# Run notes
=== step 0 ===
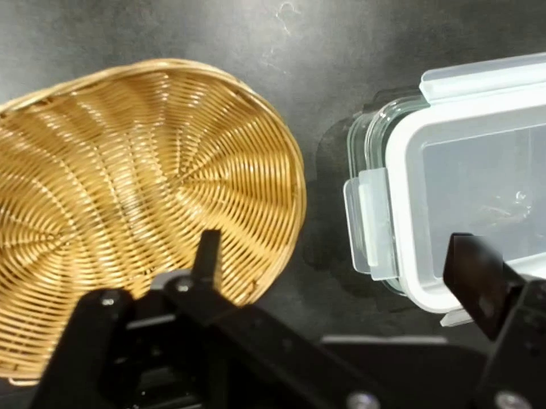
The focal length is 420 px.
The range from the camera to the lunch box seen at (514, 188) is 0.281 m.
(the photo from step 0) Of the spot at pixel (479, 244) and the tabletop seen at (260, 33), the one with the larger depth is the tabletop seen at (260, 33).
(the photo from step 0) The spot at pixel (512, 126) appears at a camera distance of 0.268 m.
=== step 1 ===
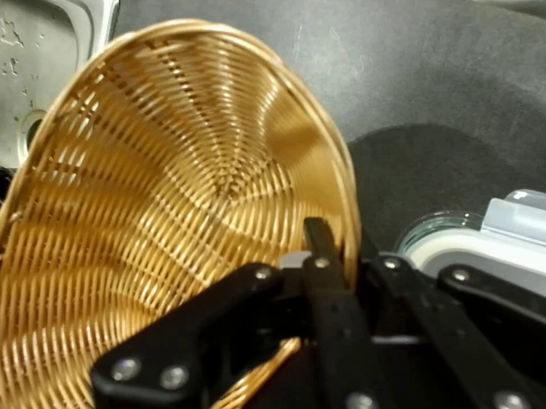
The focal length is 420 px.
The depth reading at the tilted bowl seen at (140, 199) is 0.233 m.
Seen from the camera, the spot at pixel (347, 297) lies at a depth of 0.104 m.
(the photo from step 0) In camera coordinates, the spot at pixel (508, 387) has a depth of 0.074 m.
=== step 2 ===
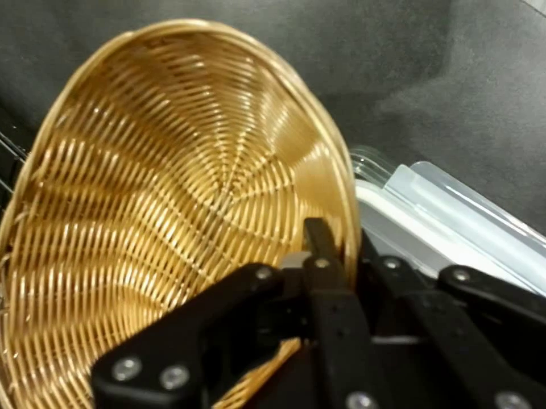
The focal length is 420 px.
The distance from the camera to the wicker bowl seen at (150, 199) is 0.234 m.
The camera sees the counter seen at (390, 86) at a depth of 0.259 m.
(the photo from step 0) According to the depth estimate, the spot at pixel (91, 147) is 0.264 m from the camera.
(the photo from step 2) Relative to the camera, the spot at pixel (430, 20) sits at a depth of 0.240 m.
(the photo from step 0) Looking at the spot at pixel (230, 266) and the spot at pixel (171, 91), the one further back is the spot at pixel (230, 266).
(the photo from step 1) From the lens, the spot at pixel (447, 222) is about 0.248 m away.
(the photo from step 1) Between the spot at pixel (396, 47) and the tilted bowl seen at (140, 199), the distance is 0.181 m.
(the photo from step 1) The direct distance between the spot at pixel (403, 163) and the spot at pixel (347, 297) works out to 0.184 m.
